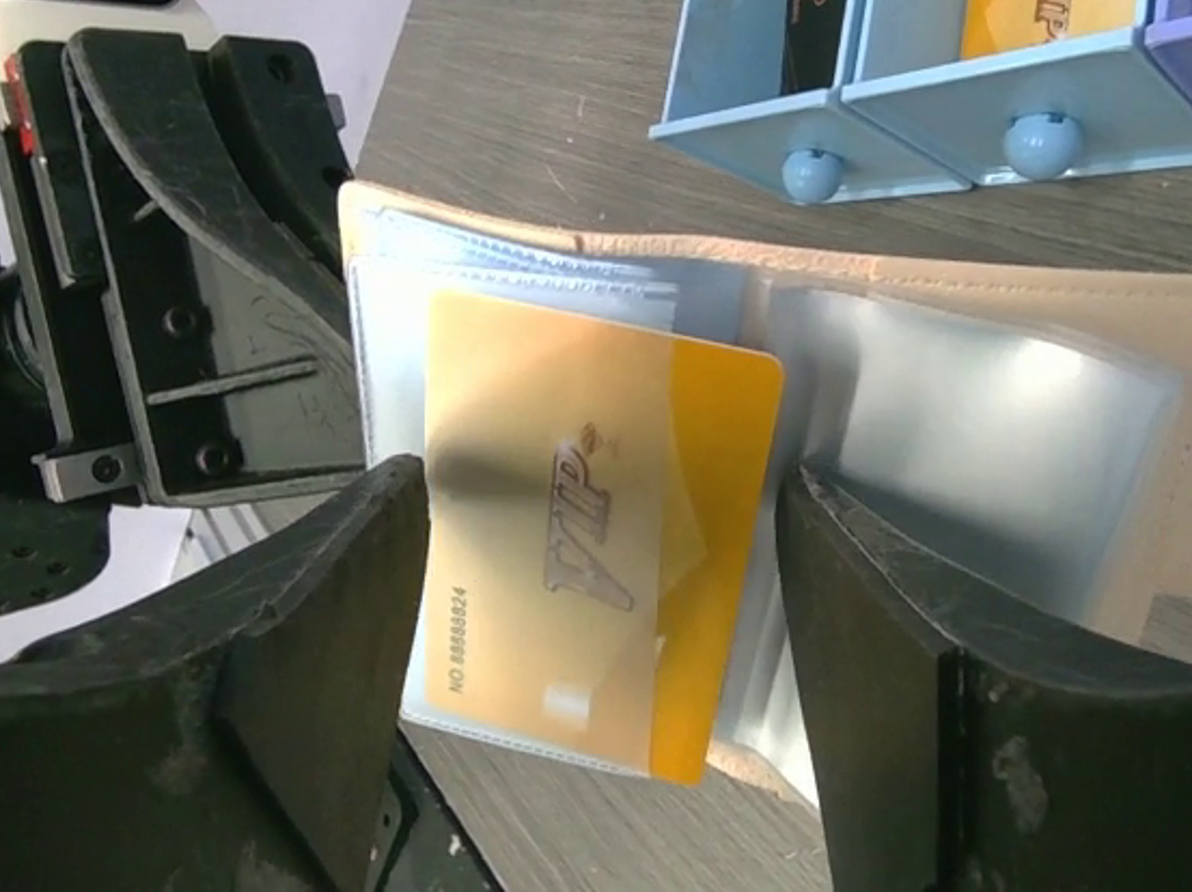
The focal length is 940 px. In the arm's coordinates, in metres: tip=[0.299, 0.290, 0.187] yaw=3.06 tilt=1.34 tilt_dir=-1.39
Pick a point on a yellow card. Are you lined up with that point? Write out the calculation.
Yellow card: at (598, 419)
Spot straight below the gripper: (1060, 578)
Gap right in the image ≈ 0.012 m (as if seen from straight overhead; perspective puts the point's pixel left of the landing spot)
Gap up in the image ≈ 0.005 m
Image right, in the arm's axes = (cos(yaw), sin(yaw)) = (cos(3.06), sin(3.06)) = (-0.997, 0.082)
Image up, in the arm's axes = (-sin(yaw), cos(yaw)) = (-0.082, -0.997)
Move = gap right · image right + gap up · image up = 0.012 · (-0.997, 0.082) + 0.005 · (-0.082, -0.997) = (-0.012, -0.004) m
New position = tip + move = (0.299, 0.290) + (-0.012, -0.004) = (0.287, 0.286) m
Distance to move = √((-0.012)² + (-0.004)²) = 0.013 m
Lined up (within 0.02 m)? 0.013 < 0.02, so yes
